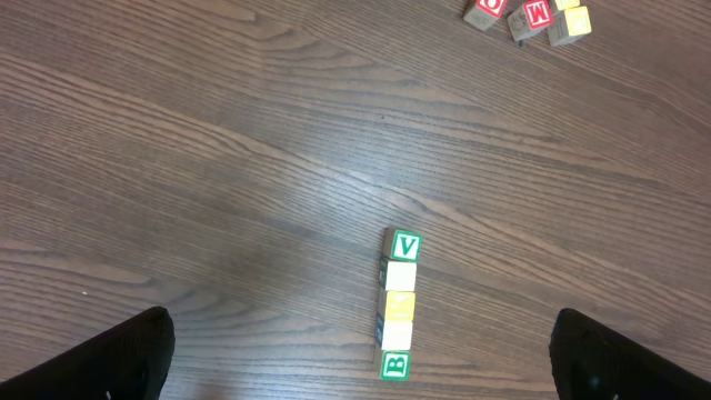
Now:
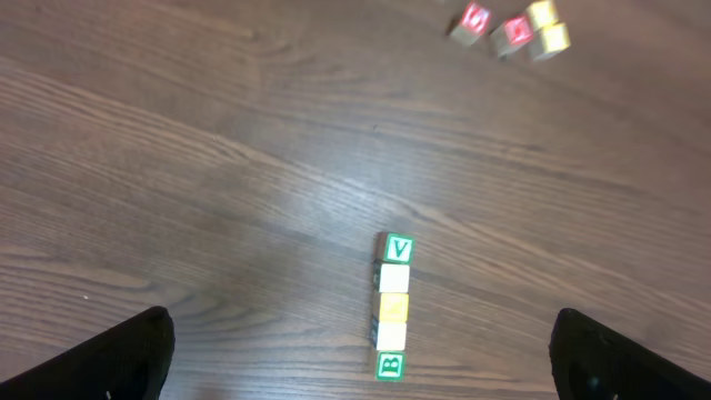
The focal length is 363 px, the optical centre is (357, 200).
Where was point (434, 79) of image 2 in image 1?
[447, 65]
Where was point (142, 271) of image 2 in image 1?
[141, 267]
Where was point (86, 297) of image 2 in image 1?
[84, 292]
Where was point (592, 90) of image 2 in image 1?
[615, 77]
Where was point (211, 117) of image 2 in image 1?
[210, 106]
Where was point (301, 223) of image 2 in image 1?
[305, 218]
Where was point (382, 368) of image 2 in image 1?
[387, 368]
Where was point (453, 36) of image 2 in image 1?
[467, 19]
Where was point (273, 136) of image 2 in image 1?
[276, 126]
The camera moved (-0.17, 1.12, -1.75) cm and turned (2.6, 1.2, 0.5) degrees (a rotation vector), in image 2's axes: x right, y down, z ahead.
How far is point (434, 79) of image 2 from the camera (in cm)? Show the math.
Same point in image 1: (447, 65)
Lens distortion: small
With the camera's turn undone = (447, 65) rotated by (-2.6, -1.2, -0.5) degrees = (437, 83)
Parallax in y = 83 − 79 = 4 px, too small to triangulate
Estimated depth ≈ 43.0 cm
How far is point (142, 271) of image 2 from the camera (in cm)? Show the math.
Same point in image 1: (141, 267)
Lens distortion: small
With the camera's turn undone = (141, 267) rotated by (-2.6, -1.2, -0.5) degrees = (129, 287)
Parallax in y = 287 − 271 = 16 px
Pixels from centre = 287 − 200 = 87 px
Depth = (focal length × move down − pixels from centre × move ahead) / parallax = (363 × 1.12 − 87 × (-1.75)) / 16 = (406.56 − (-152.25)) / 16 = 558.81 / 16 = 34.9 cm
